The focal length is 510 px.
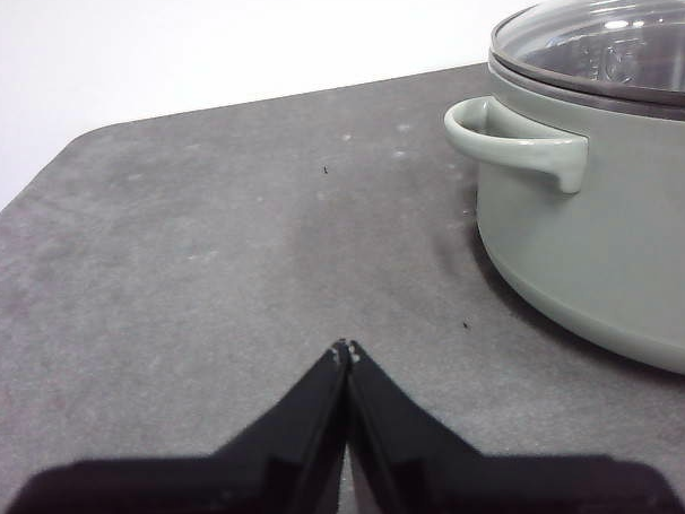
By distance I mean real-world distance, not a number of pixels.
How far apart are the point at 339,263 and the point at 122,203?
0.275 metres

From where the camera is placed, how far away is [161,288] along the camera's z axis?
15.32 inches

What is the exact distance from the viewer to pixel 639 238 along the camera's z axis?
0.681 feet

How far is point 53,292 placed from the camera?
0.406 meters

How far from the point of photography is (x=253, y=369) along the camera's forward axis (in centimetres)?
30.3

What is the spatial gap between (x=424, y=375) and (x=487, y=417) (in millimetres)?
41

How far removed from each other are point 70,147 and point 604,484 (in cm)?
80.5

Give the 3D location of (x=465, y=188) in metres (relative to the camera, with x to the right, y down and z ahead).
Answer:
(0.107, -0.060, 0.446)

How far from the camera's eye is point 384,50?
2.489ft

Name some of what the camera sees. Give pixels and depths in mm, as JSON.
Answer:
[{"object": "steamer", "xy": [608, 233], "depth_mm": 216}]

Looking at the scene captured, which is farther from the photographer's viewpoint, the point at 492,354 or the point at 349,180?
the point at 349,180

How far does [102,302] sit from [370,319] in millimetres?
206

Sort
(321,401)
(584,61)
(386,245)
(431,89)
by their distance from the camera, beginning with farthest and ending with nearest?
(431,89)
(386,245)
(584,61)
(321,401)

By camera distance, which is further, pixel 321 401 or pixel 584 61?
pixel 584 61

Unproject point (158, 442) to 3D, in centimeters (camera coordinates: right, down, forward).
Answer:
(-9.6, 9.7, 27.1)

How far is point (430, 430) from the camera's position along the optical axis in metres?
0.086

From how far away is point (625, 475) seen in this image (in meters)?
0.054

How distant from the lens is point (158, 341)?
338 millimetres
